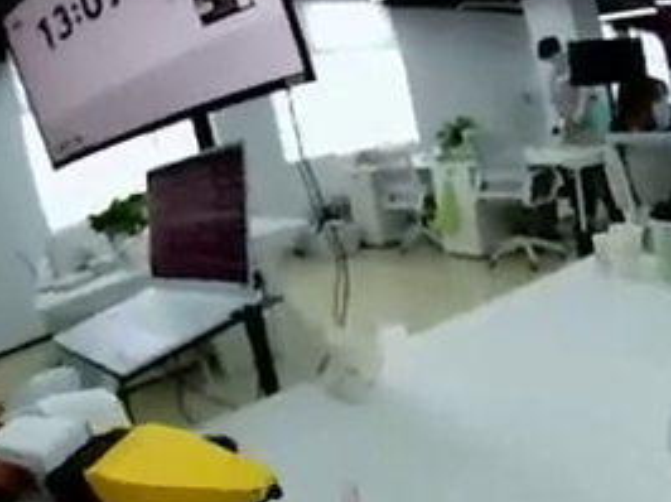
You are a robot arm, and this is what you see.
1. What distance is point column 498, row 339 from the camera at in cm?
77.0 centimetres
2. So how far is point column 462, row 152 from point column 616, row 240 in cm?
301.8 centimetres
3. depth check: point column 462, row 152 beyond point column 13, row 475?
Yes
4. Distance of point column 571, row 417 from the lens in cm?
53.1 centimetres
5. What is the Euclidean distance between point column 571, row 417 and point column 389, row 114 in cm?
491.4 centimetres
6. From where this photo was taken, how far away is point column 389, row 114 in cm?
519.0 centimetres
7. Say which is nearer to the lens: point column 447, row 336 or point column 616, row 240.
Point column 447, row 336
